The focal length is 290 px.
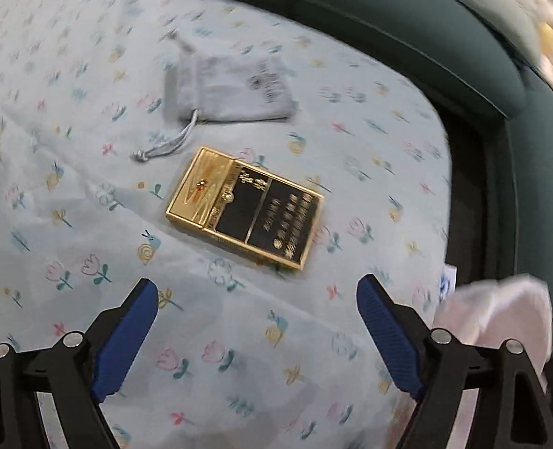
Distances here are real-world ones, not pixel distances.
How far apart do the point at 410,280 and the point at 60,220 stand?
10.48 inches

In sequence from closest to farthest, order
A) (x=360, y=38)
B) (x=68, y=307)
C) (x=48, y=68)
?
(x=68, y=307)
(x=48, y=68)
(x=360, y=38)

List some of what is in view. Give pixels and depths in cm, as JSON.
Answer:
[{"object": "tabletop", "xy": [21, 158], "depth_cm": 16.0}, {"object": "grey pouch", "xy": [229, 92], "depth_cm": 21.7}]

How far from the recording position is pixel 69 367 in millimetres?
55

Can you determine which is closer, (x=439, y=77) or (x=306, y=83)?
(x=306, y=83)

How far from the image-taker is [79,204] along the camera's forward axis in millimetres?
167

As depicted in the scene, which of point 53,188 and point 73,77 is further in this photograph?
point 73,77

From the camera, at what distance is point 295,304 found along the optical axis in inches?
7.28

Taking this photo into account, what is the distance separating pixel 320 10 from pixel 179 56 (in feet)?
1.66

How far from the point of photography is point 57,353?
0.06m

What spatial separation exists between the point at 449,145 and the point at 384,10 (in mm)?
602

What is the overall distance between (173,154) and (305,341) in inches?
6.29

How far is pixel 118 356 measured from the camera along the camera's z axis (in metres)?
0.07

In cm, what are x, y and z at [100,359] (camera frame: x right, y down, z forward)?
(-4.7, 3.9, 6.2)

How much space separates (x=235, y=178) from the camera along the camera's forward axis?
0.609 feet

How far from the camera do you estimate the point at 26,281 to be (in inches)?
5.57

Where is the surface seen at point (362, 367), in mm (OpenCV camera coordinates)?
(62, 103, 181)

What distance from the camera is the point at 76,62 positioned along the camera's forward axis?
0.639 ft
